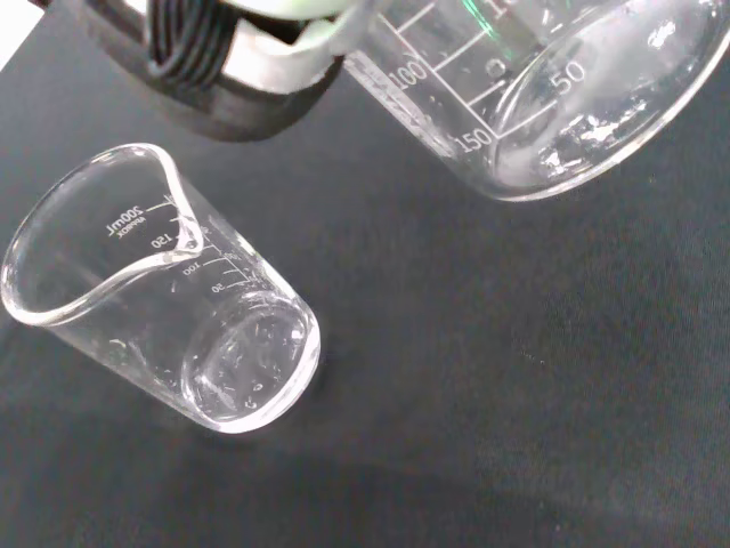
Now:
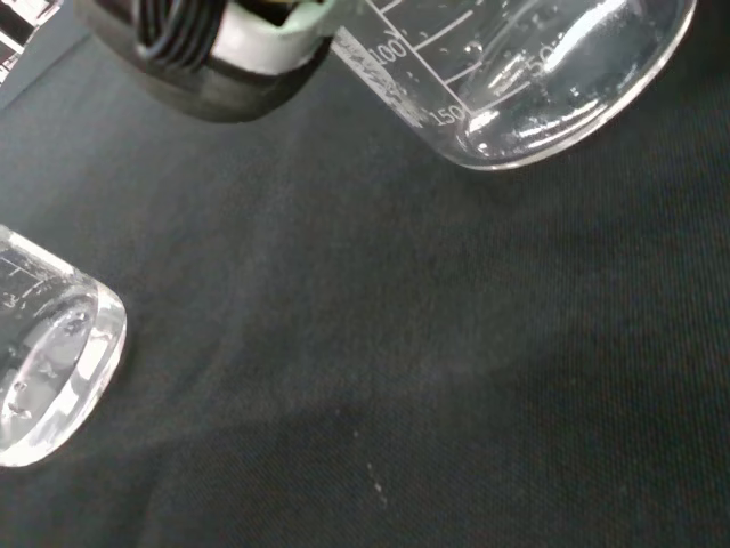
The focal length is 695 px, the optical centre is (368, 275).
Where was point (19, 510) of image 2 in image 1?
[223, 473]
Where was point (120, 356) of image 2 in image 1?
[315, 370]
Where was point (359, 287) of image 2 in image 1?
[558, 410]
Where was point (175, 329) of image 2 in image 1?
[372, 367]
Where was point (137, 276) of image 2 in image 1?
[323, 295]
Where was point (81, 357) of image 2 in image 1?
[293, 369]
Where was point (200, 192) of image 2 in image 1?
[386, 237]
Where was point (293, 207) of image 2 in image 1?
[490, 302]
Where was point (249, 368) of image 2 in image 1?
[453, 436]
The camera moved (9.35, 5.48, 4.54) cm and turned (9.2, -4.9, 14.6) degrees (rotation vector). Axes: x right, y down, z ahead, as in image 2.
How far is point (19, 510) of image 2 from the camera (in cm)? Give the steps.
Match in image 1: (223, 473)
Lens distortion: small
Corrected for the turn = (223, 473) rotated by (-9.2, 4.9, -14.6) degrees = (348, 621)
Shift in x = 348 - 19 = 329 px
Pixels from centre = 348 - 368 = -20 px
Depth = (focal length * move right - pixels from centre * move ahead) / shift = (695 * 9.35 - (-20) * 4.54) / 329 = (6498.25 - (-90.8)) / 329 = 6589.05 / 329 = 20.0 cm
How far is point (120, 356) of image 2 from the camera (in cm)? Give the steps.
Match in image 1: (315, 370)
Lens distortion: small
Corrected for the turn = (315, 370) rotated by (-9.2, 4.9, -14.6) degrees = (414, 489)
Shift in x = 414 - 120 = 294 px
Pixels from centre = 414 - 368 = 46 px
Depth = (focal length * move right - pixels from centre * move ahead) / shift = (695 * 9.35 - 46 * 4.54) / 294 = (6498.25 - 208.84) / 294 = 6289.41 / 294 = 21.4 cm
